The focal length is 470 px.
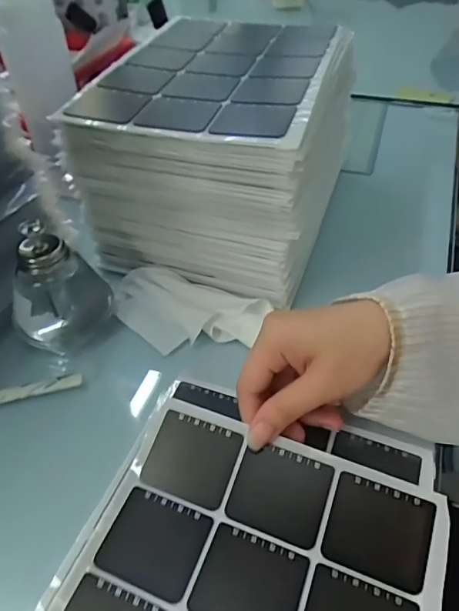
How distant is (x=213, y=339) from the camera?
392mm

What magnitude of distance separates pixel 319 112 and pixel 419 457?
329 mm

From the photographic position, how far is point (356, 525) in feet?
0.887

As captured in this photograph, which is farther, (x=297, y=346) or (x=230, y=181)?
(x=230, y=181)

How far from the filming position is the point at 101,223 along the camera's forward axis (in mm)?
426

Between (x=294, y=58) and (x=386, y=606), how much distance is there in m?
0.426

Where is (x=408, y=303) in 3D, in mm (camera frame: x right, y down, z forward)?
(108, -1, 284)

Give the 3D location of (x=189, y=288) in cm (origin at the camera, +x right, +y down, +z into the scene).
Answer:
(-3.5, -1.5, 41.0)

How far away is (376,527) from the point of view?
0.269 meters

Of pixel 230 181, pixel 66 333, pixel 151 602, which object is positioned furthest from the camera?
pixel 66 333

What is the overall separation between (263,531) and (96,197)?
0.961ft

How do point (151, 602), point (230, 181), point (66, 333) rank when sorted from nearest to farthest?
point (151, 602) < point (230, 181) < point (66, 333)

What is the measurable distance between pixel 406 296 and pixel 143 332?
0.713 ft

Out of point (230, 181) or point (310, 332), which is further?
point (230, 181)

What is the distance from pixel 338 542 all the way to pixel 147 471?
12.3 cm

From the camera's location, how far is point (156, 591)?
25.5 centimetres

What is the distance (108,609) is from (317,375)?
0.170 metres

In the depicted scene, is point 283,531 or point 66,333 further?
point 66,333

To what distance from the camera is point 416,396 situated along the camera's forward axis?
0.285 meters

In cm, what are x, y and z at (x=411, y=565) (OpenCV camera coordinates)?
(10.0, 14.3, 25.6)

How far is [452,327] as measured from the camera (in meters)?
0.289

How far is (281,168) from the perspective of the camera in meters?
0.322

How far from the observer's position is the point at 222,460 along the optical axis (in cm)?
29.7
